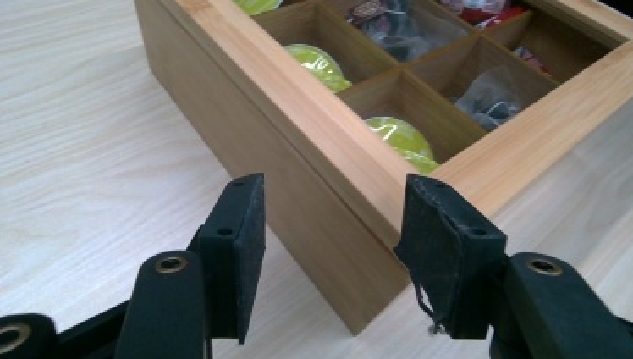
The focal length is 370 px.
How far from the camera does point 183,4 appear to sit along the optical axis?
17.2 cm

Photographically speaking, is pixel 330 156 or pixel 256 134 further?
pixel 256 134

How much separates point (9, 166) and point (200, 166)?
106mm

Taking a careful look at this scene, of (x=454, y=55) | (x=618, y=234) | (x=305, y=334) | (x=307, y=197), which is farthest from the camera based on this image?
(x=618, y=234)

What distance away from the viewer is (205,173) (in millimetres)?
219

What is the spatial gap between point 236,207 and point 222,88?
106mm

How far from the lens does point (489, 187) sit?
13.1 cm

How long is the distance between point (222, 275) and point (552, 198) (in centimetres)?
25.0

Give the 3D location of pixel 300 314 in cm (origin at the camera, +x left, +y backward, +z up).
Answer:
(0.8, -17.8, -6.6)

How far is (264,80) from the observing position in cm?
14.6

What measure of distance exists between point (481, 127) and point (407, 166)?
58 mm

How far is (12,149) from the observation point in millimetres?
208

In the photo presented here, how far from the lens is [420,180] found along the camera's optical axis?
94 mm

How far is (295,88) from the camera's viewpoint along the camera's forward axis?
145 millimetres

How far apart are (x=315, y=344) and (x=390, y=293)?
0.060 m

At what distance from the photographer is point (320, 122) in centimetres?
13.6

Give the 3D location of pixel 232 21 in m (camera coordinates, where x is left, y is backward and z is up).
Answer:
(0.038, -0.168, 0.072)

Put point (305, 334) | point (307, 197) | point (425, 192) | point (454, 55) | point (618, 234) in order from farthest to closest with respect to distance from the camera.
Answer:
point (618, 234)
point (454, 55)
point (305, 334)
point (307, 197)
point (425, 192)

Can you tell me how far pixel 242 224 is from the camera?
0.254 feet

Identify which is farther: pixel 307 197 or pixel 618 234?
pixel 618 234

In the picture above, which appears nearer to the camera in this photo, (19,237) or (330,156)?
(330,156)

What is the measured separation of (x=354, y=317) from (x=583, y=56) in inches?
8.64

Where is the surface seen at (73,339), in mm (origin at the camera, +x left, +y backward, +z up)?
(41, -59, -27)
